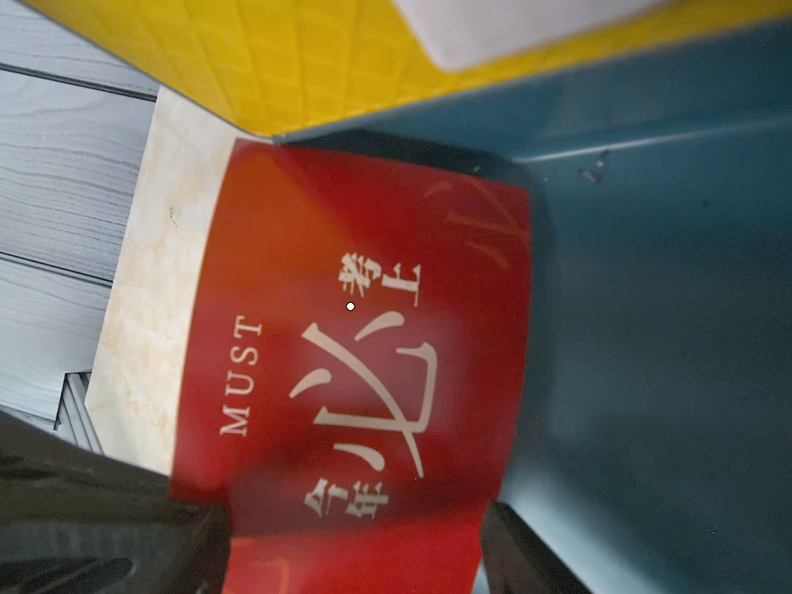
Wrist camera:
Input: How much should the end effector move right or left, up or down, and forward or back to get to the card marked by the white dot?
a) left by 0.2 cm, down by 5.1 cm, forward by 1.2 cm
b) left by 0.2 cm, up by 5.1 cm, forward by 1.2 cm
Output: b)
